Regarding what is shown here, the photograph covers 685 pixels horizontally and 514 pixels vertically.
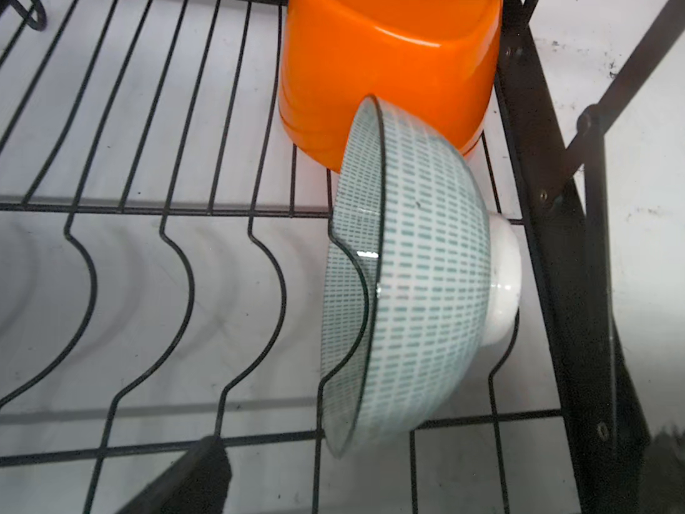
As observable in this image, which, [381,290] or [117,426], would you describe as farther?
[117,426]

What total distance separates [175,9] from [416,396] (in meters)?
0.27

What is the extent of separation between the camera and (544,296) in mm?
194

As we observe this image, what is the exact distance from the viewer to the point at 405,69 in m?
0.16

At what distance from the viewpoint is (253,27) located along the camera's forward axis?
277mm

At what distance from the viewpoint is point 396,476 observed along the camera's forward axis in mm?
181

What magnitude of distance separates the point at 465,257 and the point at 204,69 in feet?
0.70

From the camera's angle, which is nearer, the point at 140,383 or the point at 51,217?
the point at 140,383

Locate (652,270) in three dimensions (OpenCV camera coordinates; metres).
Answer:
(0.189, 0.009, 0.226)

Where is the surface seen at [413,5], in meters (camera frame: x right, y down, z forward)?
(0.029, -0.096, 0.161)

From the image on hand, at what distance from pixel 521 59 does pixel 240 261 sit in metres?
0.18

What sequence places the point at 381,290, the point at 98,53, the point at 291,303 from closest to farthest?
the point at 381,290 → the point at 291,303 → the point at 98,53

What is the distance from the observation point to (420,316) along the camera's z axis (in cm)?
10.6

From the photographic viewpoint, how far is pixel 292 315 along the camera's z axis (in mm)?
206

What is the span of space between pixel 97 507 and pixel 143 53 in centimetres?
21.2

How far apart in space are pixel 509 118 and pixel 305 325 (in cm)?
15.5

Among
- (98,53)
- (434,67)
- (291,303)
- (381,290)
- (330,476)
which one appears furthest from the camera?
(98,53)

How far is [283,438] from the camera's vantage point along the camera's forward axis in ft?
0.58

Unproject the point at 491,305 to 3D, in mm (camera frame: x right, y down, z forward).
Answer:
(45, 14, 121)

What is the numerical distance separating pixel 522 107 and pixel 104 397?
0.736 feet

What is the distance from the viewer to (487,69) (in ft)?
0.58

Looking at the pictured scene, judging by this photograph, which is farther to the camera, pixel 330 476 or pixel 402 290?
pixel 330 476

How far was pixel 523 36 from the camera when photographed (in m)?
0.21
